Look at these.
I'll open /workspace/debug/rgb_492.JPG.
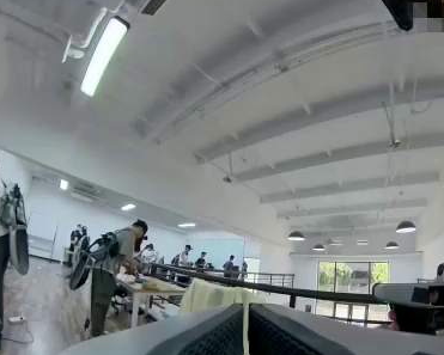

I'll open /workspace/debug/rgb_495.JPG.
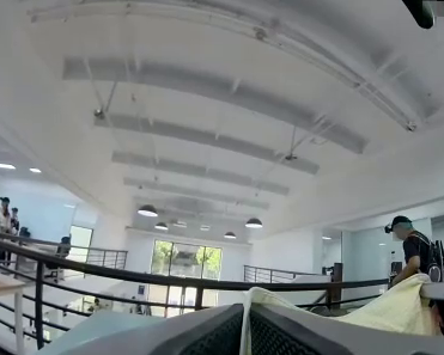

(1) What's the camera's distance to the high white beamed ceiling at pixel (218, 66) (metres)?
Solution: 2.57
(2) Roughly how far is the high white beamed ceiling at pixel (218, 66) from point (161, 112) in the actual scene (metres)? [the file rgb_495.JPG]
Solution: 1.66
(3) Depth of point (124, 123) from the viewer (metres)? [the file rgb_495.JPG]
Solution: 3.98
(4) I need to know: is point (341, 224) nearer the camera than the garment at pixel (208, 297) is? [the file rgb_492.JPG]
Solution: Nope.
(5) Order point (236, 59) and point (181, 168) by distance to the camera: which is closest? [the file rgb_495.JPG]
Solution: point (236, 59)
